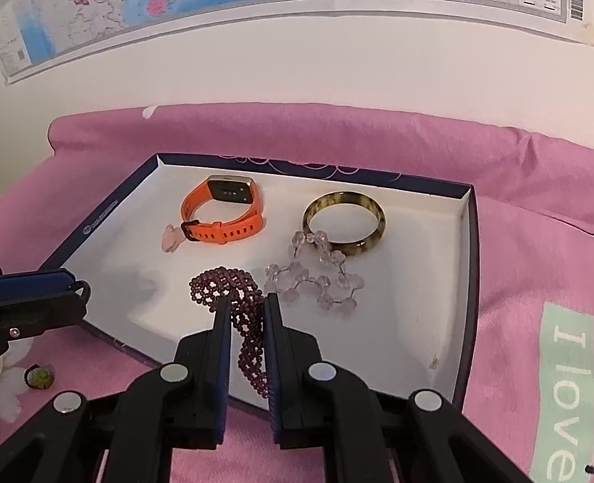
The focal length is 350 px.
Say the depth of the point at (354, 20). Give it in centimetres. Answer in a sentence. It's about 25.6 centimetres away.
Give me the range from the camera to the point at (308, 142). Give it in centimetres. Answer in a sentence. I'd estimate 33.6 centimetres.
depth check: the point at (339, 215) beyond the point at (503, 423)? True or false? True
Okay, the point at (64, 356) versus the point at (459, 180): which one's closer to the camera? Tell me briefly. Looks like the point at (64, 356).
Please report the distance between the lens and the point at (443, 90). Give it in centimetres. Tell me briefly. Somewhere near 27.1 centimetres.
